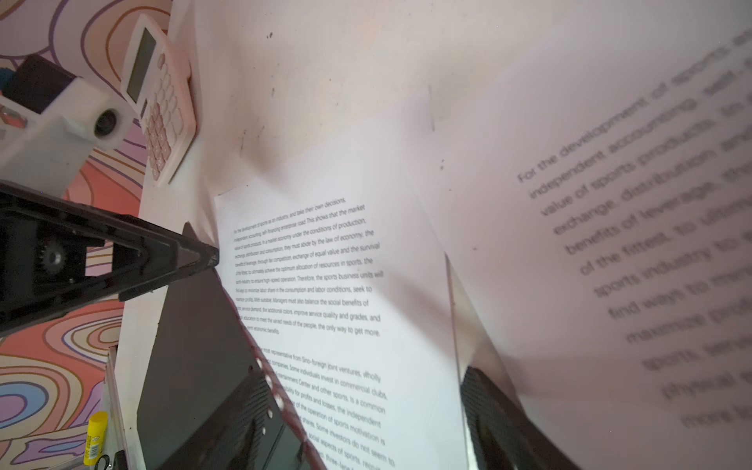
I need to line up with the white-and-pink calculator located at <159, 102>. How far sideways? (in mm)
Left: 233 millimetres.
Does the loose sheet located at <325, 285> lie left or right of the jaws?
Left.
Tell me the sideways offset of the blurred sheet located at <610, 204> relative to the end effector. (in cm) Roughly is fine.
Right: 7 centimetres.
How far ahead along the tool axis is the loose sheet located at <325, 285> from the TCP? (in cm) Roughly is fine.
Roughly 6 centimetres.
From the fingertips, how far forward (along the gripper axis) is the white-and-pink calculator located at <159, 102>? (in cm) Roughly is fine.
Roughly 28 centimetres.
